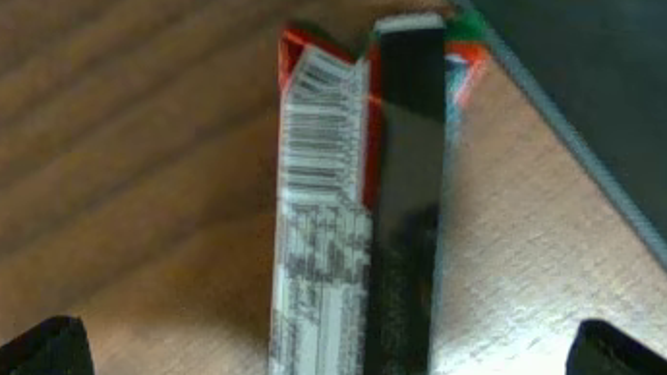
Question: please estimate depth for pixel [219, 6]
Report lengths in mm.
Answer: 124

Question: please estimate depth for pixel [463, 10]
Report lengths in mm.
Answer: 123

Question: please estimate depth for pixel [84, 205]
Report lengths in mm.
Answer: 128

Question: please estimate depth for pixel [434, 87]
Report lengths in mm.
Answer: 108

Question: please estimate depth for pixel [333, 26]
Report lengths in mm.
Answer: 125

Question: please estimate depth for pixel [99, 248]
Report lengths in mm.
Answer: 129

